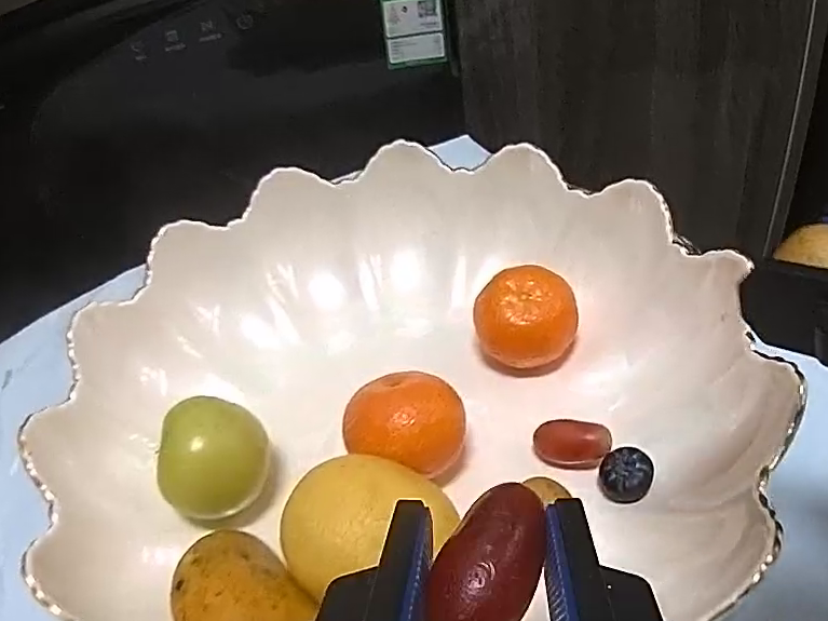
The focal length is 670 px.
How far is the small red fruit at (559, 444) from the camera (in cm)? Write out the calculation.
Physical span ≈ 3.0 cm
Opposite edges: (532, 444), (611, 444)
Span in the image = 611 - 532 = 79 px
Distance from the camera = focal length * physical span / span in the image = 670 * 3.0 / 79 = 25.4 cm
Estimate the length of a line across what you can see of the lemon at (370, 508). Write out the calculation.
Physical span ≈ 5.2 cm
Opposite edges: (282, 549), (431, 480)
Span in the image = sqrt((431 - 282)^2 + (549 - 480)^2) = 164 px
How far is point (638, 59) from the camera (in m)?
0.489
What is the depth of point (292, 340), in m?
0.306
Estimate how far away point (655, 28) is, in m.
0.471
